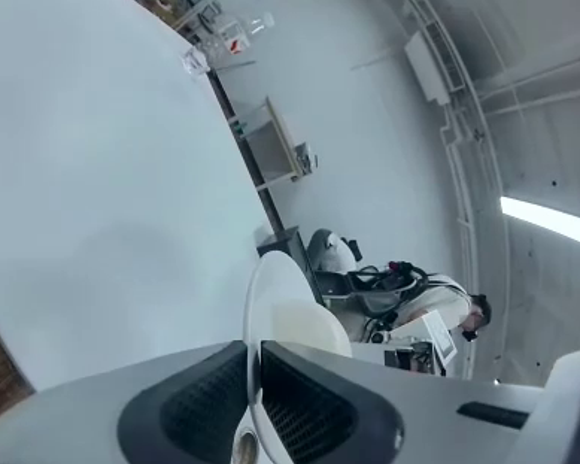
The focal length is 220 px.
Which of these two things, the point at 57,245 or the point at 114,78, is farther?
the point at 114,78

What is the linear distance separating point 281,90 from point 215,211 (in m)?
2.982

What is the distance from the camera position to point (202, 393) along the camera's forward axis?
70mm

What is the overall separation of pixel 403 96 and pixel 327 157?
4.209 feet

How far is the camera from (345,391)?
0.065 m

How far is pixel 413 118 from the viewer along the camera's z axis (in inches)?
102.24

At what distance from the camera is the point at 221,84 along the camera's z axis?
2.677 m

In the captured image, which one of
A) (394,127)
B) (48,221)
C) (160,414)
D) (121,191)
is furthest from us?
(394,127)

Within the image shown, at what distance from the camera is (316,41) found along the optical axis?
245.6 centimetres

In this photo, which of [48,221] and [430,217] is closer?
[48,221]

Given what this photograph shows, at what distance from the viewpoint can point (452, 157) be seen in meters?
2.539

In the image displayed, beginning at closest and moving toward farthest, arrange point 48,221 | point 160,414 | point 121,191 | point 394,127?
1. point 160,414
2. point 48,221
3. point 121,191
4. point 394,127

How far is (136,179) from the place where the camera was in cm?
16.7

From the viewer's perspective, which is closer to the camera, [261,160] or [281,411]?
[281,411]

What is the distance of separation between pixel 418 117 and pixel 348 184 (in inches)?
50.22

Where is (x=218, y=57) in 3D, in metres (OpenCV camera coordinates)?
(-0.136, -0.363, 0.382)

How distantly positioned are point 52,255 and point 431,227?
348.6cm

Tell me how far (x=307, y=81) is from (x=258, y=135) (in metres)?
0.950

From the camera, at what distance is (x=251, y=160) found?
9.400 feet

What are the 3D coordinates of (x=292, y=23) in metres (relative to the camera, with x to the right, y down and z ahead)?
(0.141, -2.783, 2.400)

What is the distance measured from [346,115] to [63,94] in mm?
3048

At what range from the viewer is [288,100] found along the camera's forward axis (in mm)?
2689

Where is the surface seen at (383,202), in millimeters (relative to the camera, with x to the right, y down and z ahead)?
(1222, -383, 2877)
